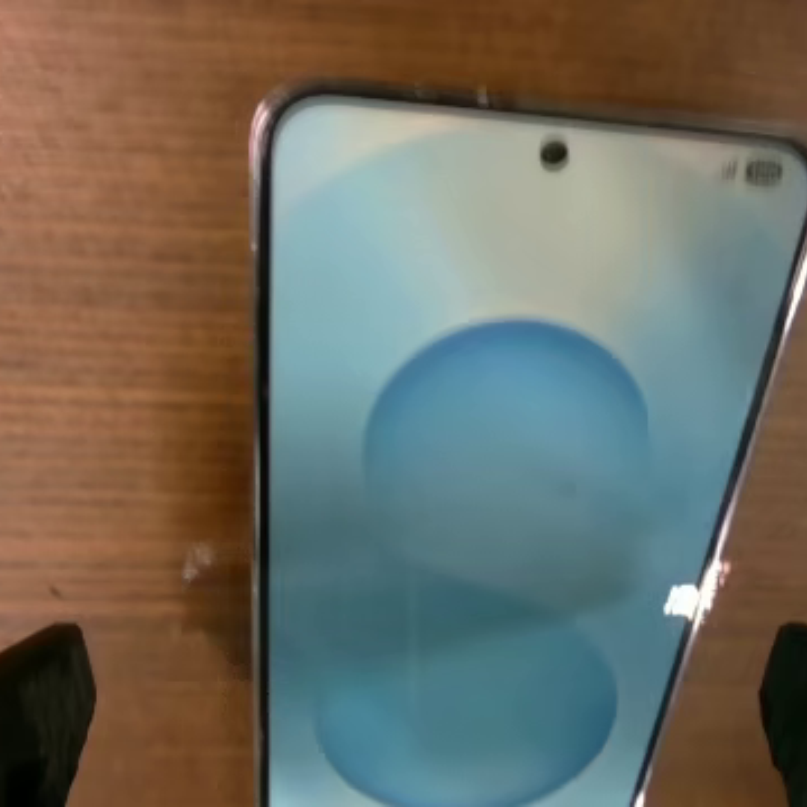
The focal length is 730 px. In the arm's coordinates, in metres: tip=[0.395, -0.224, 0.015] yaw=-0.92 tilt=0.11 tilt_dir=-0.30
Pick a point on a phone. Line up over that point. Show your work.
Phone: pixel (534, 258)
Spot straight below the gripper: (417, 577)
Offset right in the image ≈ 0.016 m
Offset up in the image ≈ 0.048 m
Image right, in the arm's axes = (cos(yaw), sin(yaw)) = (cos(-0.92), sin(-0.92)) = (0.606, -0.796)
Image up, in the arm's axes = (-sin(yaw), cos(yaw)) = (0.796, 0.606)
Move = offset right · image right + offset up · image up = 0.016 · (0.606, -0.796) + 0.048 · (0.796, 0.606) = (0.048, 0.016) m
Goal = tip + move = (0.395, -0.224) + (0.048, 0.016) = (0.443, -0.208) m
Length of the move = √(0.048² + 0.016²) = 0.051 m
Lined up before moving (within 0.02 m)? 0.051 ≥ 0.02, so no
